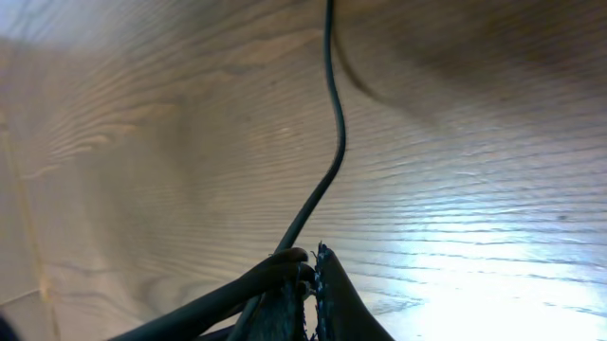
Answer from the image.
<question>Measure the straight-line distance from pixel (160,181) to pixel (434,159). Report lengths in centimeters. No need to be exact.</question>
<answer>The direct distance between pixel (160,181) and pixel (434,159) works out to 29 cm.</answer>
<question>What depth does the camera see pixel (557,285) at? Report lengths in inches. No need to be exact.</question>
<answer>The depth of pixel (557,285) is 6 in.</answer>
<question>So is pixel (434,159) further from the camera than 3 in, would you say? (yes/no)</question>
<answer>Yes.</answer>
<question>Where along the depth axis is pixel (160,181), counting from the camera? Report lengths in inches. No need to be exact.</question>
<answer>Relative to the camera, pixel (160,181) sits at a depth of 14 in.</answer>
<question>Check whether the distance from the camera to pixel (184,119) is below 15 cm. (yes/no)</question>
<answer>No.</answer>
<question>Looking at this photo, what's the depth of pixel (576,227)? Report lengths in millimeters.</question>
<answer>From where the picture was taken, pixel (576,227) is about 140 mm away.</answer>
